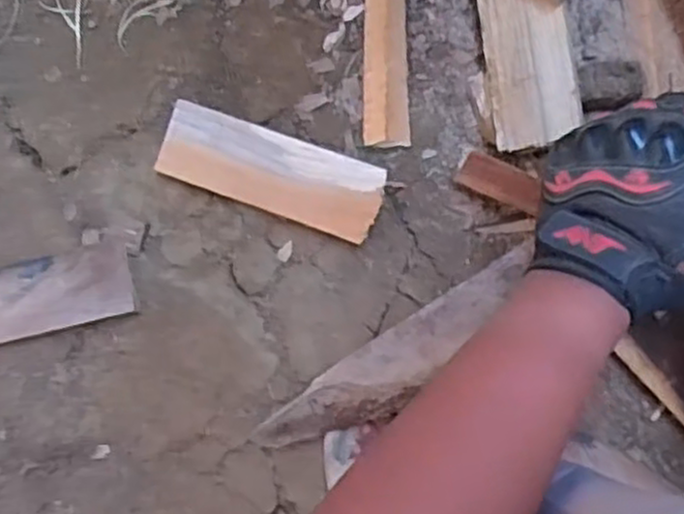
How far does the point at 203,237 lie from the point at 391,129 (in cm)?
17.1

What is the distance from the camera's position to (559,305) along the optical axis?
36.4 cm

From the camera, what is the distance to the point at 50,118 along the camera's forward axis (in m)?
0.64

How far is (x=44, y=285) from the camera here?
0.62 metres

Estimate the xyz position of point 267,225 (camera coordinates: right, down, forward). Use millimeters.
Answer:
(-59, -25, 604)

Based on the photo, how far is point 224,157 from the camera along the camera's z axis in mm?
597

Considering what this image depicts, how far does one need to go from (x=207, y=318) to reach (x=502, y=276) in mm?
250

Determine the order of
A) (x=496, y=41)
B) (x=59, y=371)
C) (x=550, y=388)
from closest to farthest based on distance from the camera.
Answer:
(x=550, y=388) < (x=496, y=41) < (x=59, y=371)

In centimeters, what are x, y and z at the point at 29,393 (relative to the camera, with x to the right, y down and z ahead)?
(-25.6, 11.2, 62.9)

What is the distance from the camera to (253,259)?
0.61 meters

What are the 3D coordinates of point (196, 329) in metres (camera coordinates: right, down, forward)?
(-0.115, 0.057, 0.609)

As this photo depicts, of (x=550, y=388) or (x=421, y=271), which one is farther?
(x=421, y=271)

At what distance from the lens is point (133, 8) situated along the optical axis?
625mm

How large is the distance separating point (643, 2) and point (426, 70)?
167mm

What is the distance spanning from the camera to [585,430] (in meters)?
0.58

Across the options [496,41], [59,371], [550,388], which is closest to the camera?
[550,388]

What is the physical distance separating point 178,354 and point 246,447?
3.55 inches

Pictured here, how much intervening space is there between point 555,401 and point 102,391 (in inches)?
15.69

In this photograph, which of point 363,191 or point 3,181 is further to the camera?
point 3,181

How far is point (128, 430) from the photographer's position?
2.030ft

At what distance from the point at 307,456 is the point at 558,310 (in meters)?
0.29

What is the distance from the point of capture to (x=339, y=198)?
581 mm

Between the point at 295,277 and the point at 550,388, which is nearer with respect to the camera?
the point at 550,388
